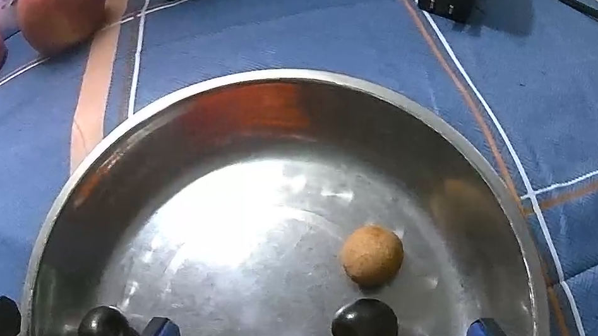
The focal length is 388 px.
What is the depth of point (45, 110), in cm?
21.9
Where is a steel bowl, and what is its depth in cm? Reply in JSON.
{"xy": [70, 224], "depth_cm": 16.1}
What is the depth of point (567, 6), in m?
0.24
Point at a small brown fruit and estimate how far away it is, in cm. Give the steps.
Pixel: (371, 255)
Edge pixels: (351, 281), (392, 231)
Apparent size = √((392 − 351)² + (281 − 231)²) = 65 px
Physical size ≈ 2.6 cm
Distance = focal length × physical size / apparent size = 388 × 2.6 / 65 = 15.5 cm
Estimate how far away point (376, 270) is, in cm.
15.1
